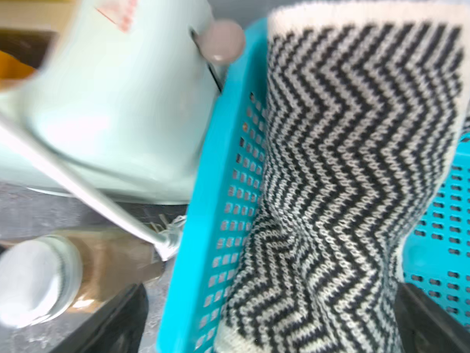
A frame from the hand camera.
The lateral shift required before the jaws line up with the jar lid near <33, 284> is 129 millimeters to the left.
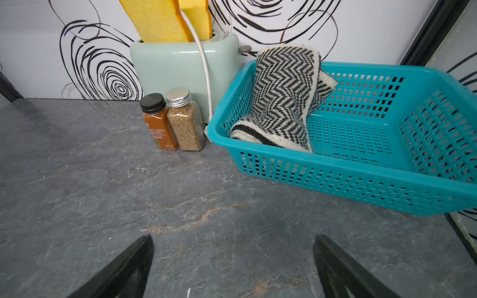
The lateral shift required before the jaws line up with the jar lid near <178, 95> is 97 millimeters to the left.
